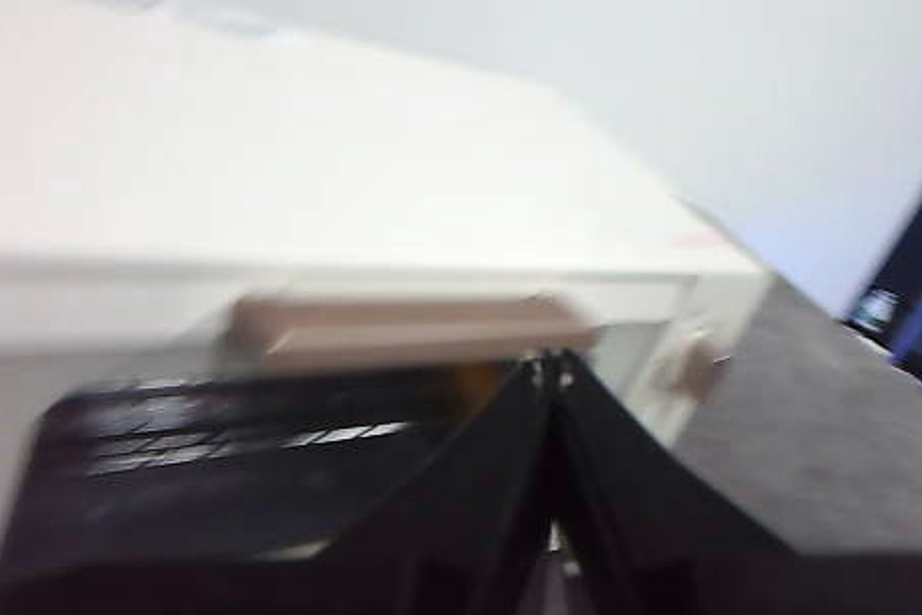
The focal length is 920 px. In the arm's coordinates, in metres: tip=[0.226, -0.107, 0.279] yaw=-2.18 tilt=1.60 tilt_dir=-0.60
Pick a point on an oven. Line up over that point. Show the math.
Oven: at (193, 488)
Where the gripper would land: below the picture
Offset right in the picture ≈ -0.072 m
Offset up in the picture ≈ 0.245 m
Picture right, in the arm's axes = (cos(yaw), sin(yaw)) = (cos(-2.18), sin(-2.18)) = (-0.572, -0.820)
Picture up, in the arm's axes = (-sin(yaw), cos(yaw)) = (0.820, -0.572)
Move = offset right · picture right + offset up · picture up = -0.072 · (-0.572, -0.820) + 0.245 · (0.820, -0.572) = (0.242, -0.081) m
New position = tip + move = (0.226, -0.107) + (0.242, -0.081) = (0.468, -0.188) m
Length of the move = √(0.242² + (-0.081)²) = 0.255 m
Lined up before moving (within 0.02 m)? 0.255 ≥ 0.02, so no
